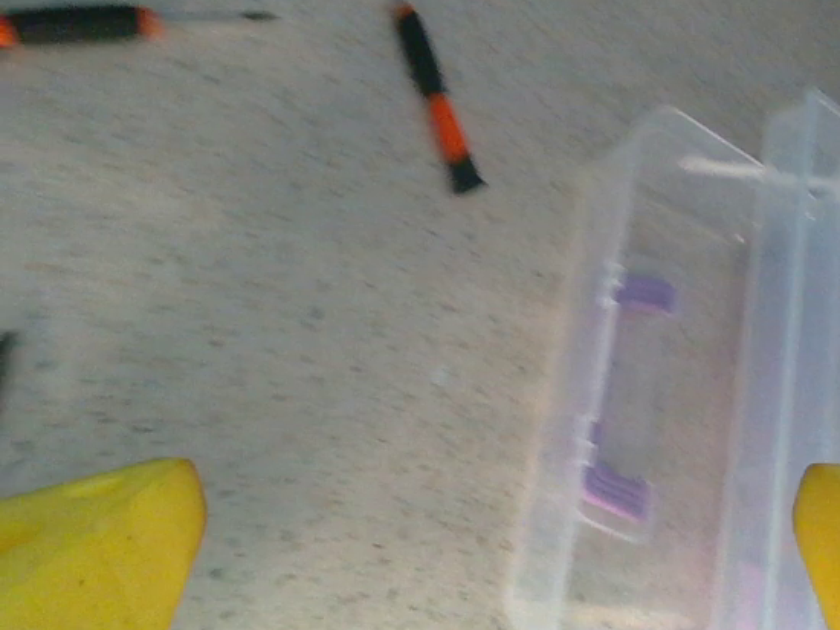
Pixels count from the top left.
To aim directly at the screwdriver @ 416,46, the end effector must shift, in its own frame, up.
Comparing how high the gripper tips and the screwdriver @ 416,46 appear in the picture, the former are lower.
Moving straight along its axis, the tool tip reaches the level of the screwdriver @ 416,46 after 9.2 in.
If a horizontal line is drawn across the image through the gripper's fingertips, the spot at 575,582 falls below it.
